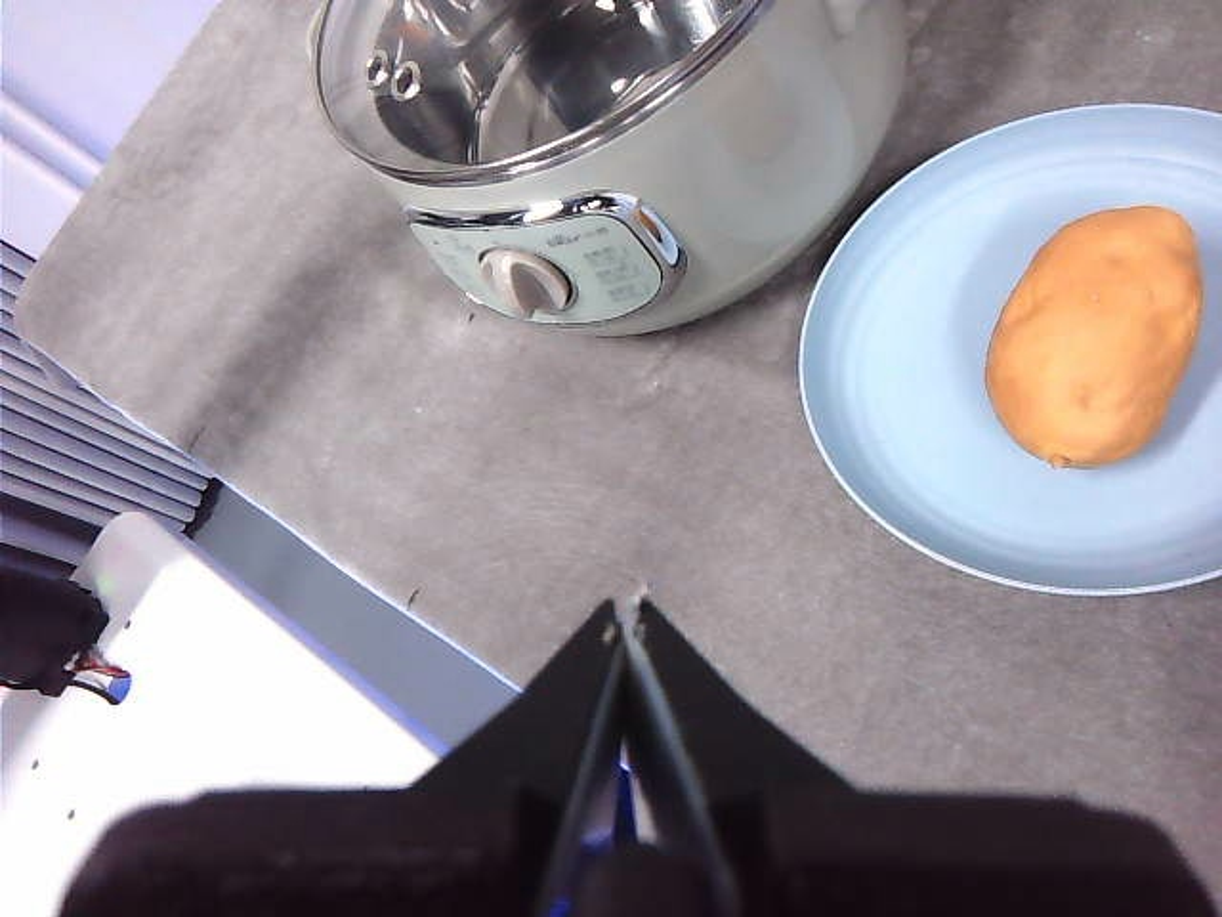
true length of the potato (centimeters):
9
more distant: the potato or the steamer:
steamer
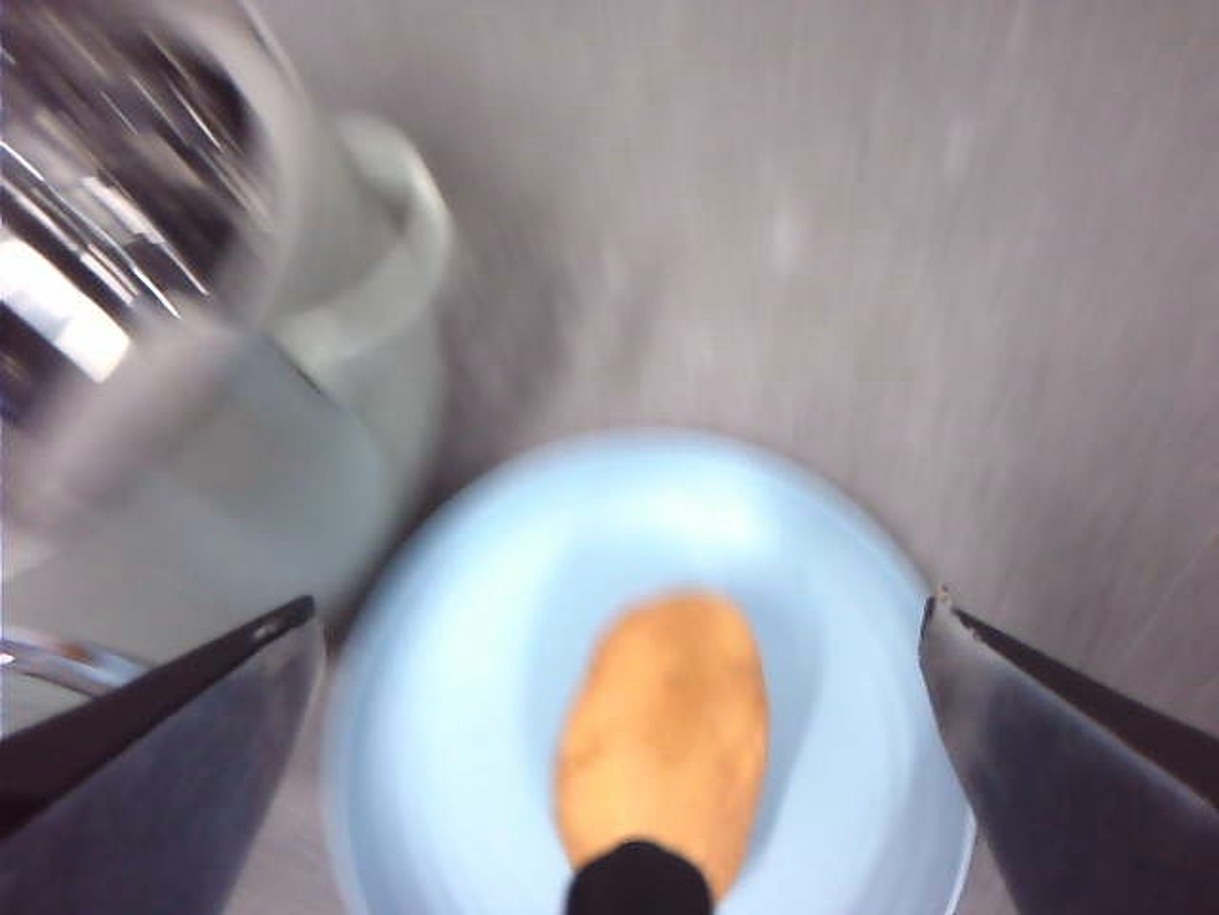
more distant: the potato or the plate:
plate
